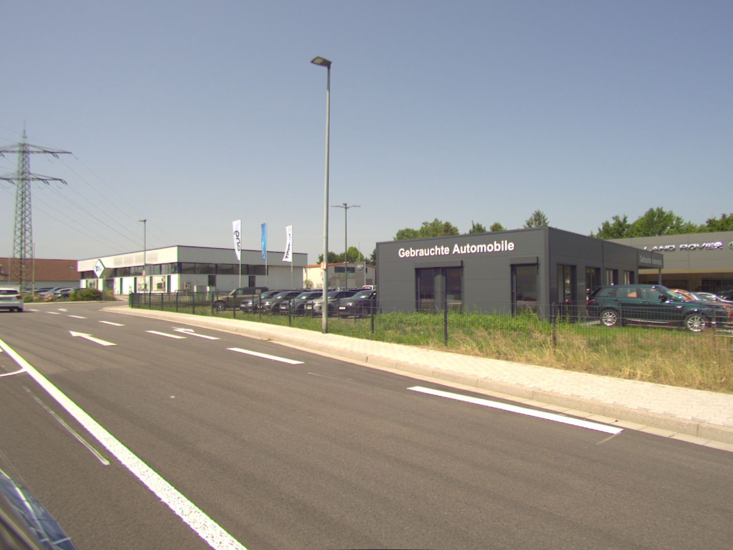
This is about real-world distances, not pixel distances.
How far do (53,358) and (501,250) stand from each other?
1608 centimetres

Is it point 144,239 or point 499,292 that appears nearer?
point 499,292

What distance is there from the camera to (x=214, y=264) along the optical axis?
6530 centimetres

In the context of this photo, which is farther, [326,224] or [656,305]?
[656,305]

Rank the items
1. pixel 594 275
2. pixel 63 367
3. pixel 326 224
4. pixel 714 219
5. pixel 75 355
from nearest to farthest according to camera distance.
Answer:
pixel 63 367 < pixel 75 355 < pixel 326 224 < pixel 594 275 < pixel 714 219

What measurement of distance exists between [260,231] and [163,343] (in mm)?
33740

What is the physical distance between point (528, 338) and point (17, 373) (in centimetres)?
1498

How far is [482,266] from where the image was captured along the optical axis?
20.3m

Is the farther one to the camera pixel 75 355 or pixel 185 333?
pixel 185 333

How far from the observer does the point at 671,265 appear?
138 feet

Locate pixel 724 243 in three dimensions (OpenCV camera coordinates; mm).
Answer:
(31780, -2724, 39103)

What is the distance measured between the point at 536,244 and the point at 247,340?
39.3ft

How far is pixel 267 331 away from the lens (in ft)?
54.9

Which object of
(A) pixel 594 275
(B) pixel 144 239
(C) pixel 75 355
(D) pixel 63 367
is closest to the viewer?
(D) pixel 63 367

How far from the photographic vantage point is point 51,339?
1458 centimetres

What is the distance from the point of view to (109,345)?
1303 cm

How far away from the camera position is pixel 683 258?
41265 mm

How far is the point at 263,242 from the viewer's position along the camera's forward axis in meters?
45.9

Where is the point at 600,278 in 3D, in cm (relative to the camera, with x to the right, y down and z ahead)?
(1218, 19, 2318)

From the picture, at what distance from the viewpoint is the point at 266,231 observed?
45.3 meters

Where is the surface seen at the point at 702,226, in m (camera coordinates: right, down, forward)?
(55.05, -7.81, 72.48)

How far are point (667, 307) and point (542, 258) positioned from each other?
477cm

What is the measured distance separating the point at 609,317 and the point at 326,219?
12211 mm
